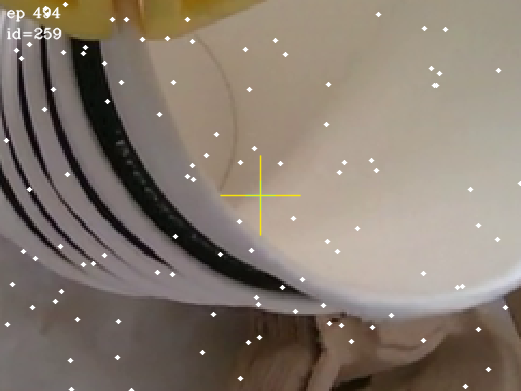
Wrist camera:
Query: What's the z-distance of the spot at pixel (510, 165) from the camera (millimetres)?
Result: Approx. 136 mm.
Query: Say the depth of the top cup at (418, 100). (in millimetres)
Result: Approx. 157 mm.
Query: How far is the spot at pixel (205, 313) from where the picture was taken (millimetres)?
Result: Approx. 324 mm.
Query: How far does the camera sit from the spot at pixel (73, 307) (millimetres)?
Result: Approx. 296 mm.
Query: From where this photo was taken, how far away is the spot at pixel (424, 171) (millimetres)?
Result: Approx. 149 mm.
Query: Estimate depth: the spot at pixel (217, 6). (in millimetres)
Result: Approx. 85 mm.
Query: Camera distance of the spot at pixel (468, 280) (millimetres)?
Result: Approx. 114 mm.
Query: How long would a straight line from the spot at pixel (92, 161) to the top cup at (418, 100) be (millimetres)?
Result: Approx. 69 mm.
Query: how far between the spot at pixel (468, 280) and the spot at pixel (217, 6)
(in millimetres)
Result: Approx. 56 mm.
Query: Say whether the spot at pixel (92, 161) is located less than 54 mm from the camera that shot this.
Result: No.
